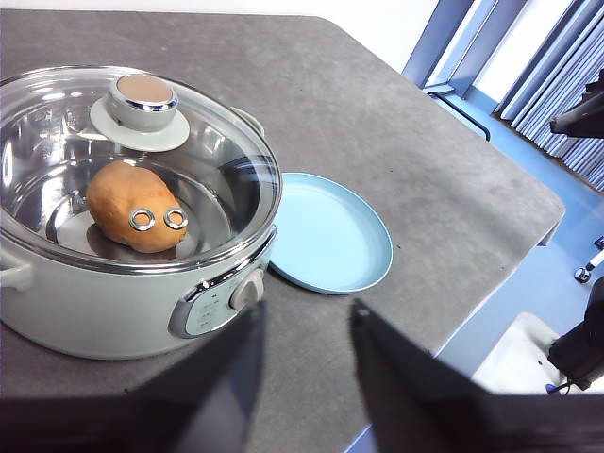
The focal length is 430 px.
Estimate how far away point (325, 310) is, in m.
0.476
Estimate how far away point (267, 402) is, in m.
0.383
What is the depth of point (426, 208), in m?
0.695
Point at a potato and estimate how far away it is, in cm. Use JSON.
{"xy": [133, 207], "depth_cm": 35.8}
